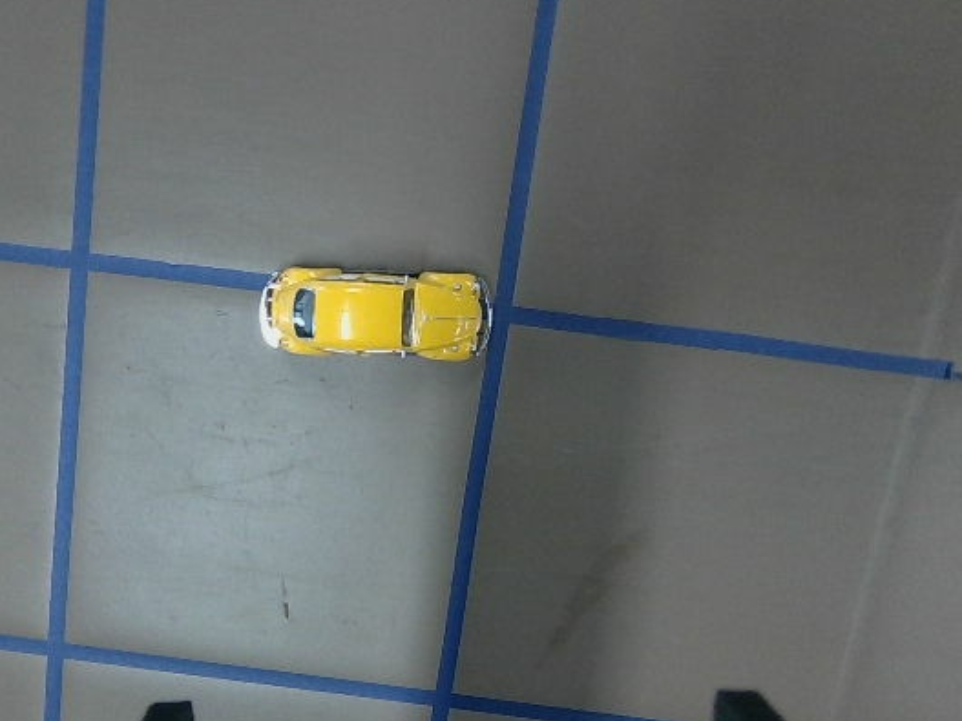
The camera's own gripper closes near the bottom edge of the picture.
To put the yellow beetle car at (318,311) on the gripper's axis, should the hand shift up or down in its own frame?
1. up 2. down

1.

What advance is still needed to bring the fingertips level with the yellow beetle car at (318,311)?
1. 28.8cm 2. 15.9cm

1.

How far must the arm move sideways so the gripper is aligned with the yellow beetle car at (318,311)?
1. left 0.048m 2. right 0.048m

1.

